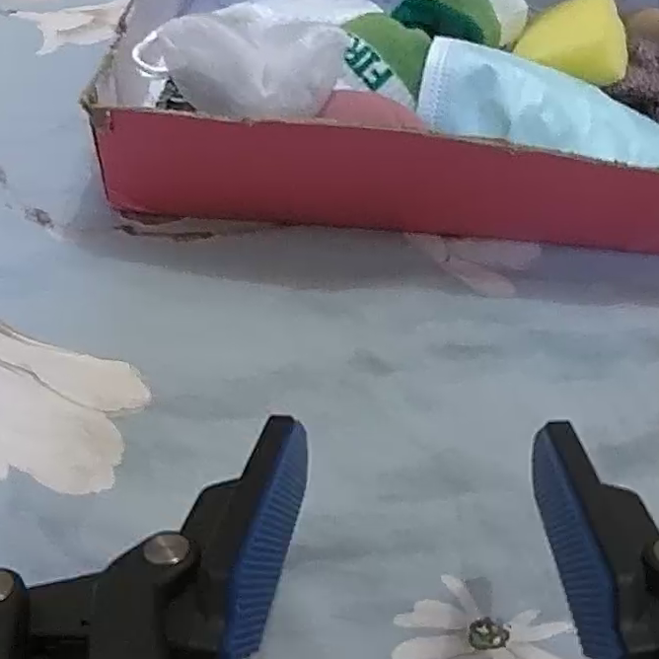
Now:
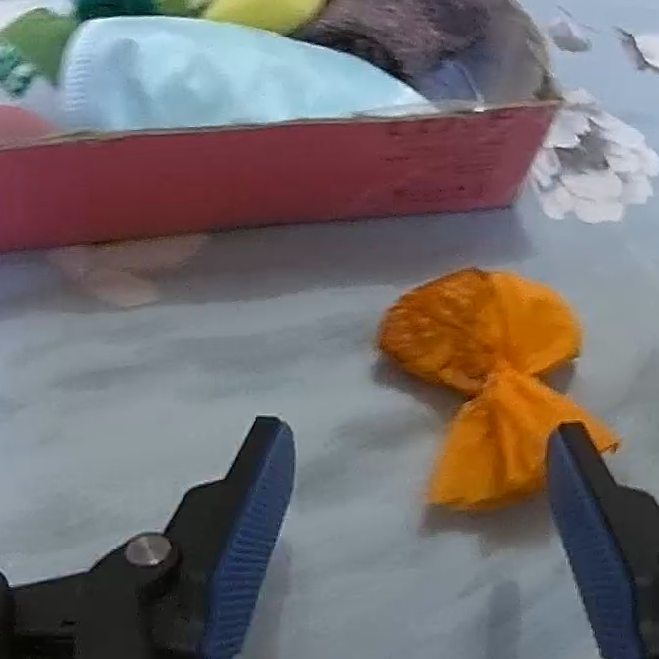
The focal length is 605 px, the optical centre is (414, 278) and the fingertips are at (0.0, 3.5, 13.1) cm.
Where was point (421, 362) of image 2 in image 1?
out of view
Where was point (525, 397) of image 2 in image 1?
out of view
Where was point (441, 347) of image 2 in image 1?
out of view
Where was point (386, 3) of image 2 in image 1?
out of view
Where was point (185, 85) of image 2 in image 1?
[539, 117]
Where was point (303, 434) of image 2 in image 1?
[632, 417]
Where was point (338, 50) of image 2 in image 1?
[638, 111]
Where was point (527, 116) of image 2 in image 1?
out of view
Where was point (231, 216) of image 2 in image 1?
[564, 234]
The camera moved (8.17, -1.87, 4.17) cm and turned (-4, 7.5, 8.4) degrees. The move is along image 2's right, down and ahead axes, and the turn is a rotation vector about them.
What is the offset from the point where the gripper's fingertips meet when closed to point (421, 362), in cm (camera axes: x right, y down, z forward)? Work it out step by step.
Same point in image 1: out of view, so can't triangulate
Estimated depth: about 16.4 cm
Right of the camera = (x - centre x) * depth / focal length = (421 - 414) * 16.4 / 605 = 0.2 cm
Down from the camera = (y - centre y) * depth / focal length = (362 - 278) * 16.4 / 605 = 2.3 cm
From the fingertips = (right, down, depth) - fingertips = (0.2, 2.3, 16.4) - (0.0, 3.5, 13.1) = (0.2, -1.2, 3.3) cm
Between the fingers? no
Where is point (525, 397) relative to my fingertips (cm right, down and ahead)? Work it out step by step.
Same point in image 1: out of view, so can't triangulate
Estimated depth: about 15.5 cm
Right of the camera = (x - centre x) * depth / focal length = (525 - 414) * 15.5 / 605 = 2.8 cm
Down from the camera = (y - centre y) * depth / focal length = (397 - 278) * 15.5 / 605 = 3.0 cm
From the fingertips = (right, down, depth) - fingertips = (2.8, 3.0, 15.5) - (0.0, 3.5, 13.1) = (2.8, -0.5, 2.4) cm
Between the fingers? no
